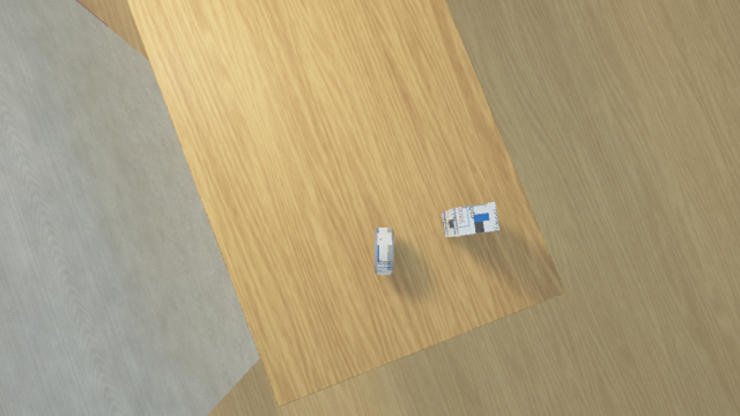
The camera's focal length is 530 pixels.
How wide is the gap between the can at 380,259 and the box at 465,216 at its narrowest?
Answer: 0.098 metres
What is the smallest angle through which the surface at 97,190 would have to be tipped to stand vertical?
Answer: 0 degrees
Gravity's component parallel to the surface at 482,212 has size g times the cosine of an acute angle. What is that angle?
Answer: 90 degrees
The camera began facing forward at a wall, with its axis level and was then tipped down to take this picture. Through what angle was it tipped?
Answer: 86 degrees
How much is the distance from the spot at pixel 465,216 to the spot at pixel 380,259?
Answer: 0.168 metres
